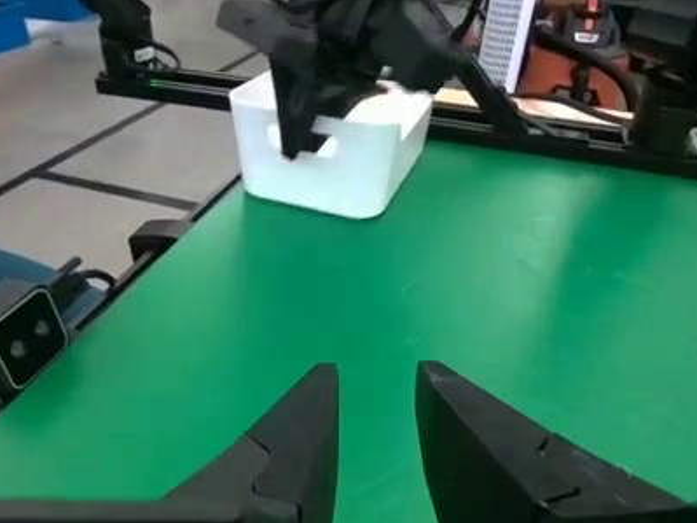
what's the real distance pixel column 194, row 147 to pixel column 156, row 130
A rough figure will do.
Looks like 28 cm.

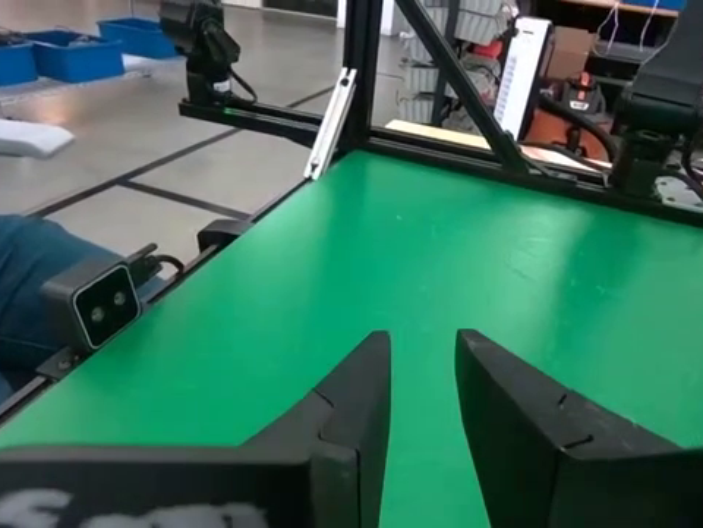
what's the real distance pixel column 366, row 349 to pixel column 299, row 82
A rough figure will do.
Looks like 351 cm.

